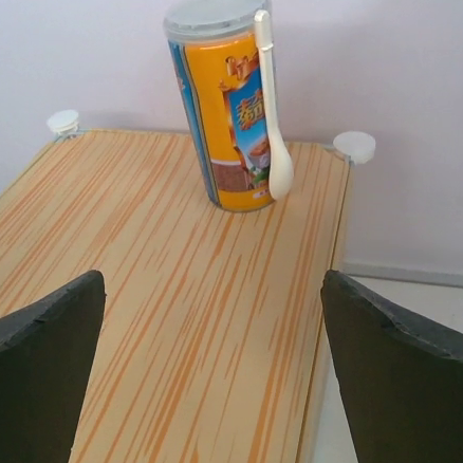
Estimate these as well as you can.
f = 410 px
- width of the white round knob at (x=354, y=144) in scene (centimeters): 3.4
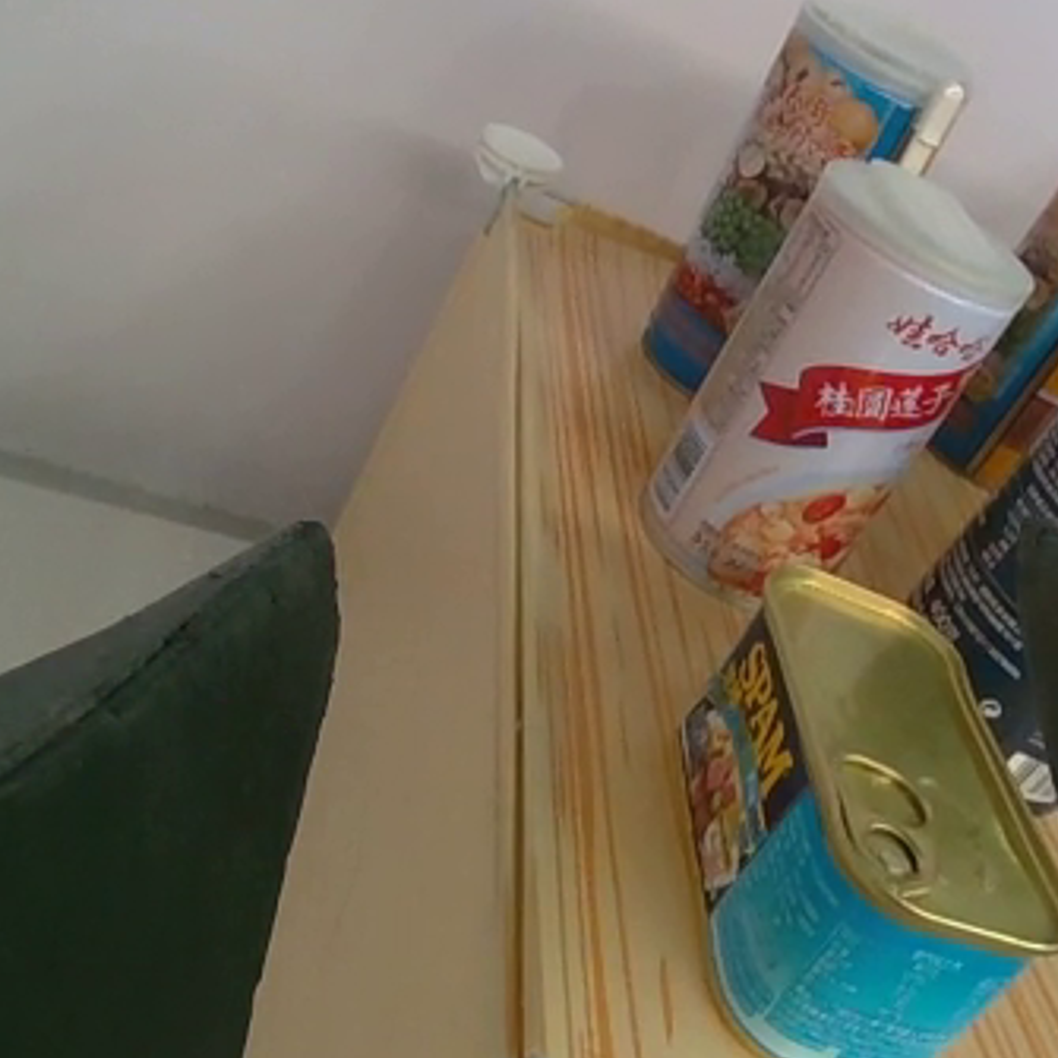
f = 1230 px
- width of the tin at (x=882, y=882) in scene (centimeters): 7.1
